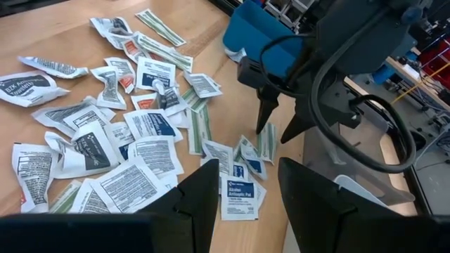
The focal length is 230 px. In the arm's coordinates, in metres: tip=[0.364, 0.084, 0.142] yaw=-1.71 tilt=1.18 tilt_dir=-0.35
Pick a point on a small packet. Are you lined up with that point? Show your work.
Small packet: at (29, 88)
Where the gripper would land if it went straight down: (164, 249)
Offset right in the picture ≈ -0.161 m
Offset up in the picture ≈ 0.114 m
Picture right, in the arm's axes = (cos(yaw), sin(yaw)) = (cos(-1.71), sin(-1.71)) = (-0.139, -0.990)
Picture up, in the arm's axes = (-sin(yaw), cos(yaw)) = (0.990, -0.139)
Move = offset right × picture right + offset up × picture up = -0.161 × (-0.139, -0.990) + 0.114 × (0.990, -0.139) = (0.135, 0.144) m
New position = tip + move = (0.364, 0.084) + (0.135, 0.144) = (0.499, 0.228) m
Distance to move = √(0.135² + 0.144²) = 0.197 m
Lined up (within 0.02 m)? 0.197 ≥ 0.02, so no
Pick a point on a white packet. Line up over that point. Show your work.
White packet: at (63, 70)
Where the gripper would land if it went straight down: (164, 249)
Offset right in the picture ≈ -0.149 m
Offset up in the picture ≈ 0.152 m
Picture right, in the arm's axes = (cos(yaw), sin(yaw)) = (cos(-1.71), sin(-1.71)) = (-0.139, -0.990)
Picture up, in the arm's axes = (-sin(yaw), cos(yaw)) = (0.990, -0.139)
Move = offset right × picture right + offset up × picture up = -0.149 × (-0.139, -0.990) + 0.152 × (0.990, -0.139) = (0.171, 0.126) m
New position = tip + move = (0.364, 0.084) + (0.171, 0.126) = (0.535, 0.210) m
Distance to move = √(0.171² + 0.126²) = 0.212 m
Lined up already (within 0.02 m)? 0.212 ≥ 0.02, so no
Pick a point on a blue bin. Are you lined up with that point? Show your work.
Blue bin: at (254, 29)
Where the gripper would land if it went straight down: (164, 249)
Offset right in the picture ≈ 0.071 m
Offset up in the picture ≈ 0.364 m
Picture right, in the arm's axes = (cos(yaw), sin(yaw)) = (cos(-1.71), sin(-1.71)) = (-0.139, -0.990)
Picture up, in the arm's axes = (-sin(yaw), cos(yaw)) = (0.990, -0.139)
Move = offset right × picture right + offset up × picture up = 0.071 × (-0.139, -0.990) + 0.364 × (0.990, -0.139) = (0.350, -0.121) m
New position = tip + move = (0.364, 0.084) + (0.350, -0.121) = (0.714, -0.037) m
Distance to move = √(0.350² + (-0.121)²) = 0.370 m
Lined up (within 0.02 m)? 0.370 ≥ 0.02, so no
